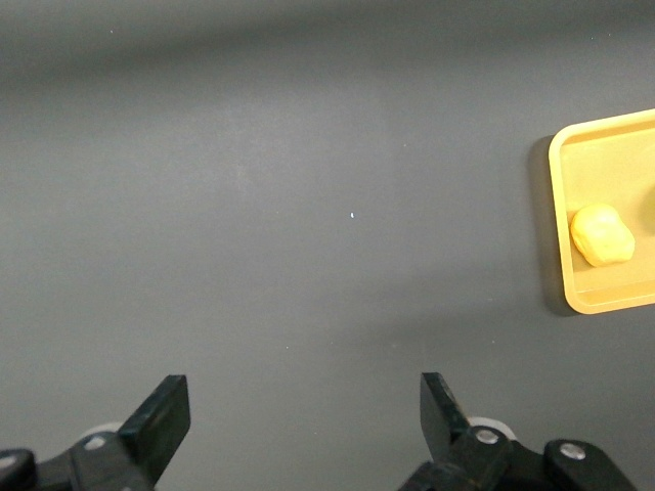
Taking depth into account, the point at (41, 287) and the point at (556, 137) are 30.2 inches apart.
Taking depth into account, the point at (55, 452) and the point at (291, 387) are 15.3 inches apart.
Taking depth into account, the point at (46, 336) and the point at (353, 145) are 21.3 inches apart.
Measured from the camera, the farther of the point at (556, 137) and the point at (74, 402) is the point at (74, 402).
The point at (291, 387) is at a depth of 23.7 inches.
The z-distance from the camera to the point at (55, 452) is 24.4 inches.
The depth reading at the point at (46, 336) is 23.5 inches.
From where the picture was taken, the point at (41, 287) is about 23.1 inches away.
